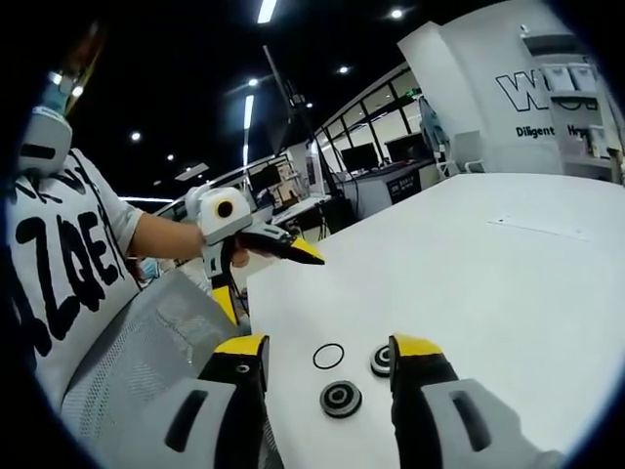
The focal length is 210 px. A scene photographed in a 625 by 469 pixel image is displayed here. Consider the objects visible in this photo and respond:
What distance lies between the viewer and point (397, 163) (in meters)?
2.422

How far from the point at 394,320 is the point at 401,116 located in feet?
12.265

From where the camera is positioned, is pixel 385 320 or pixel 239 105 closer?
pixel 385 320

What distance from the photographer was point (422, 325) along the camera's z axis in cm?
23.4

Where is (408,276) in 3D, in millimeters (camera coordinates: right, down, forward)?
(157, 66, 351)

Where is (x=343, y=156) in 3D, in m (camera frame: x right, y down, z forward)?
(0.275, -1.118, 2.626)

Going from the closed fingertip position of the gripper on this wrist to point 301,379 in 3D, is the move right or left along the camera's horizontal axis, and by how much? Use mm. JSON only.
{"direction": "left", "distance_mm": 32}

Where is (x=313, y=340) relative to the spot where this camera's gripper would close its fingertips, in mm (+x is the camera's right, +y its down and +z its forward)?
(-17, 91, 162)

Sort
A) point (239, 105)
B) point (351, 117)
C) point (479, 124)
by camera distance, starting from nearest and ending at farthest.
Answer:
point (479, 124)
point (239, 105)
point (351, 117)

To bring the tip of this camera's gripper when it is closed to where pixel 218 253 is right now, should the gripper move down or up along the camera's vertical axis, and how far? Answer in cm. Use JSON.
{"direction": "up", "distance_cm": 4.4}

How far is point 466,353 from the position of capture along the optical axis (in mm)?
163

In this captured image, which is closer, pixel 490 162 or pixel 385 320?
pixel 385 320

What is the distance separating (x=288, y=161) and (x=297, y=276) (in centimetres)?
432.0

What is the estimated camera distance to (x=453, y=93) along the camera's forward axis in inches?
57.69

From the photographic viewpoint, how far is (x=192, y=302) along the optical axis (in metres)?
0.296

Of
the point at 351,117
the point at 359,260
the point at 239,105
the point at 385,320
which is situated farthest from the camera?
the point at 351,117

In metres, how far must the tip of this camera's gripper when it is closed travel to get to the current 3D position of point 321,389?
0.137

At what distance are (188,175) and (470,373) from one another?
519.8cm

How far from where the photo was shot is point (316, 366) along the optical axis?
23.5 cm

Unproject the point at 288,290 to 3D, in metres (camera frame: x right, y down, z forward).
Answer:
(-0.080, 0.119, 0.470)

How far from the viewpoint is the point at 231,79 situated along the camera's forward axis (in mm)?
1964

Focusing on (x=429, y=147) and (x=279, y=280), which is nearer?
(x=279, y=280)

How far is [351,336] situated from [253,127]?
4.043m

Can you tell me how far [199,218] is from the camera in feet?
0.789

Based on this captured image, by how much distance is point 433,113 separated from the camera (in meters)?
1.770

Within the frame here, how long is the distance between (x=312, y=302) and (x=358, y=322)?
12.3 centimetres

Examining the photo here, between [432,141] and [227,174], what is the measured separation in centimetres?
417.9
